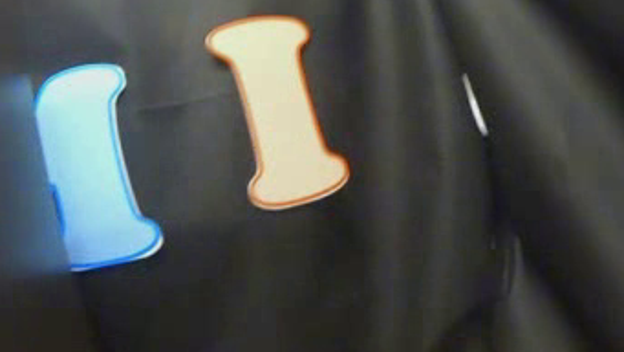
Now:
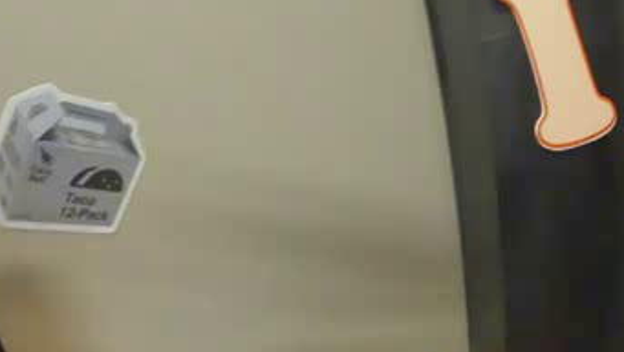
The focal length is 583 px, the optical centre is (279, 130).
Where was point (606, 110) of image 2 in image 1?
[336, 166]
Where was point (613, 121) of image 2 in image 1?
[346, 177]
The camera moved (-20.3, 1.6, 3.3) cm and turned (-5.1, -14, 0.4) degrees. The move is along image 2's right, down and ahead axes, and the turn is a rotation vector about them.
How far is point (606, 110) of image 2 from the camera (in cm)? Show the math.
Same point in image 1: (336, 166)
Lens distortion: too large to triangulate
Depth by eye ~ 78.1 cm
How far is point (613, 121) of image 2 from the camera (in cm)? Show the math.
Same point in image 1: (346, 177)
Lens distortion: too large to triangulate
Depth by eye ~ 78.4 cm
